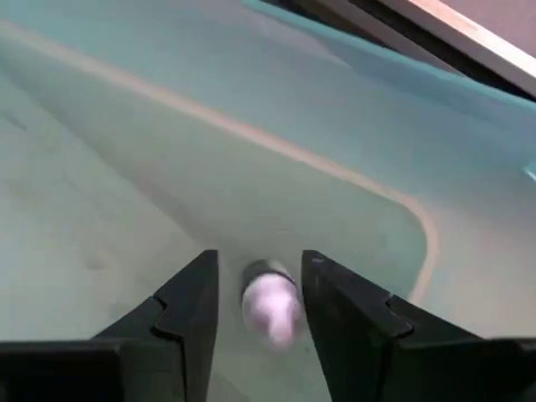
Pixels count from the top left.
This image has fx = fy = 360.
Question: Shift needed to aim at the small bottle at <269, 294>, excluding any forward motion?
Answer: Right by 0.1 inches, down by 0.5 inches.

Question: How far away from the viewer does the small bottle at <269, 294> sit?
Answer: 4.5 inches.

